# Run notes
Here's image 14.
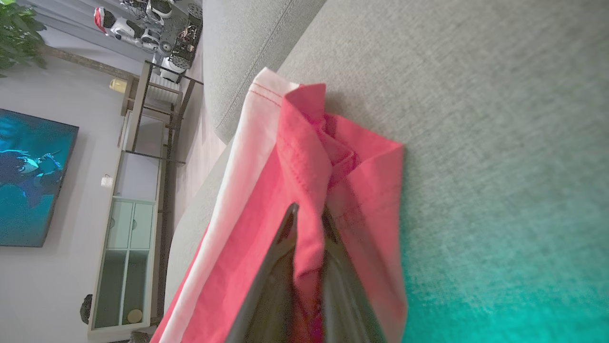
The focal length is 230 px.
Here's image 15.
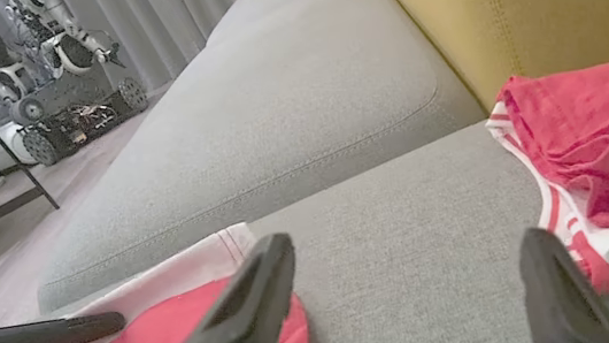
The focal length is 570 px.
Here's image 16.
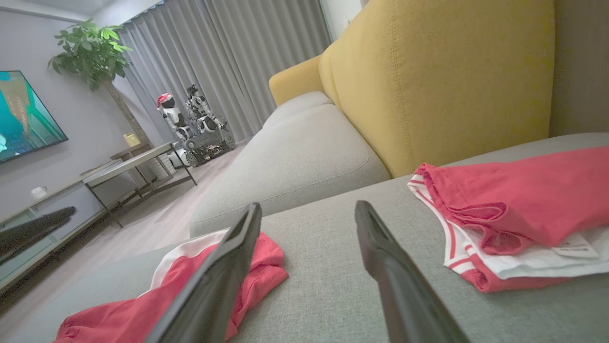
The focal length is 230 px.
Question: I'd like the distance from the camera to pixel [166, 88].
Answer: 3.42 meters or so.

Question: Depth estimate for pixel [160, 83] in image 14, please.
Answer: Depth: 2.80 meters.

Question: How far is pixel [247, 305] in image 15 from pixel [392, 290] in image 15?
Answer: Around 0.18 meters.

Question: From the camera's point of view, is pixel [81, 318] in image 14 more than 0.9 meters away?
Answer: yes

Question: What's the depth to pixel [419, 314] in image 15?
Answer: That's 0.24 meters.

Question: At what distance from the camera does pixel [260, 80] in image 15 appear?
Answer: I'd say 0.84 meters.

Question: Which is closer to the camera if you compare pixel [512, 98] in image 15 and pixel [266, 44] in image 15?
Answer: Pixel [512, 98] in image 15 is closest.

